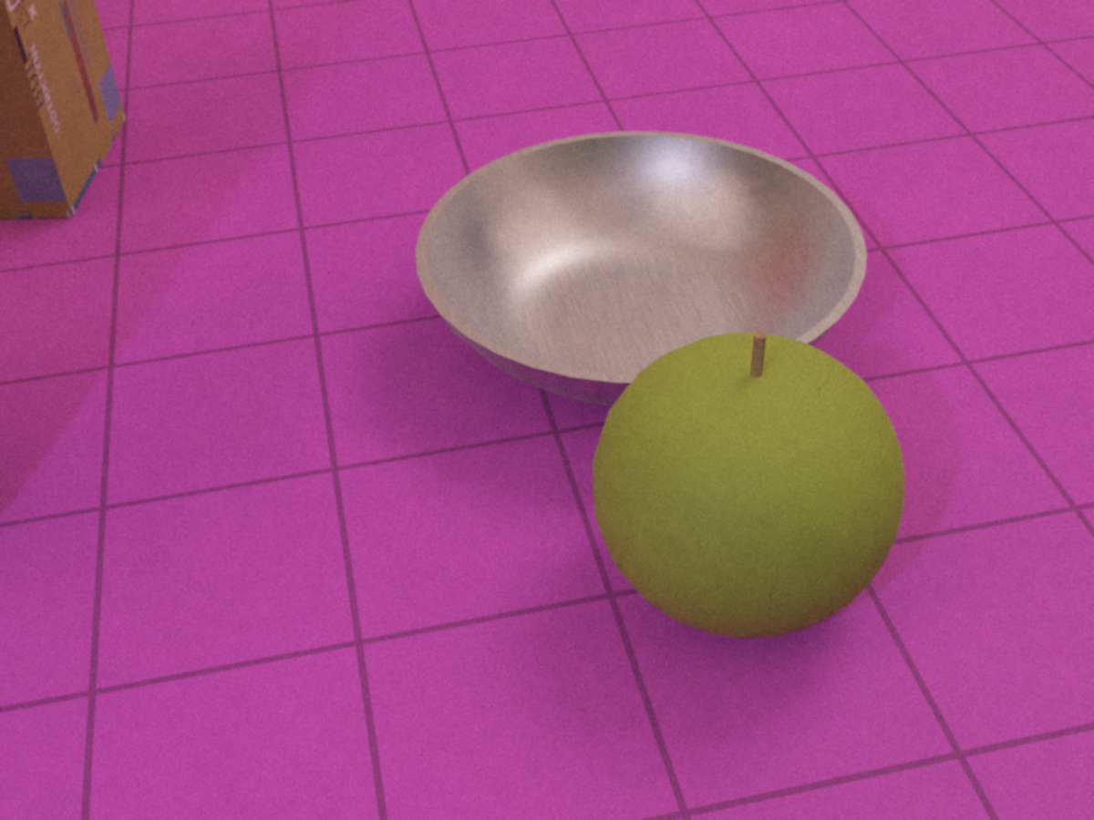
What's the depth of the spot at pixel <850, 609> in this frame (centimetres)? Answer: 30.2
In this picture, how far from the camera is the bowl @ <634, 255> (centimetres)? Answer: 40.8
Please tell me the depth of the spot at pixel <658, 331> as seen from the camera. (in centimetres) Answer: 37.8
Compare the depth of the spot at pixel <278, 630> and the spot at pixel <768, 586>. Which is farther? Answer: spot at pixel <278, 630>
